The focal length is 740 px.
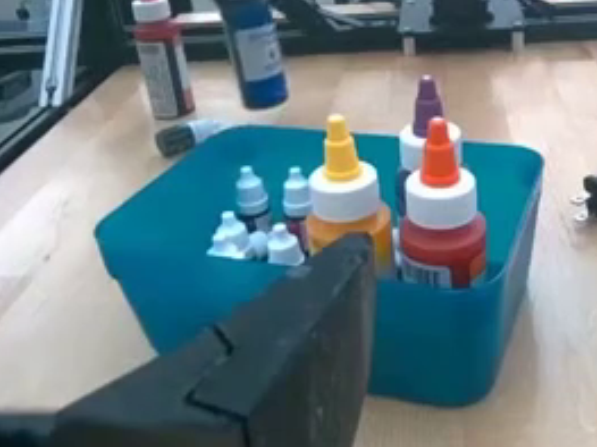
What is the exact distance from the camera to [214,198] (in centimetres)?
40.4

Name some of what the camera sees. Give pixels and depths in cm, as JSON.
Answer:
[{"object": "tray", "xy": [432, 348], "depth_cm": 28.3}]

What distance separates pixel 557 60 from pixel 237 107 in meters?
0.29

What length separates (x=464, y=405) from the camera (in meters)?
0.30

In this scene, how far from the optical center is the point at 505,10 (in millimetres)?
697

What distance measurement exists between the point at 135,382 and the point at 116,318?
1.125 feet

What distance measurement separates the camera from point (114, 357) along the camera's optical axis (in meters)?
0.38

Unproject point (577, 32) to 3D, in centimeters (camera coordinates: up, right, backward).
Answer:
(18.9, 27.5, -68.8)

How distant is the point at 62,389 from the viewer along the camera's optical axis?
363 mm

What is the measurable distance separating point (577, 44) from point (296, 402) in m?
0.69

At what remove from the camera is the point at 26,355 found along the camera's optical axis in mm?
390

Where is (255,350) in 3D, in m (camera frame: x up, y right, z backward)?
(-0.012, -0.004, -0.074)

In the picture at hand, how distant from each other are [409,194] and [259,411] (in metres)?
0.21

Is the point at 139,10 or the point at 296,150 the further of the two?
the point at 139,10

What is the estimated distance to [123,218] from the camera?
1.170 ft

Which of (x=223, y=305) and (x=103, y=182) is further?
(x=103, y=182)

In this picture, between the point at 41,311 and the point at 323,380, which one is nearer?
the point at 323,380

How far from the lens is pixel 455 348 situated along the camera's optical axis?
0.28 m
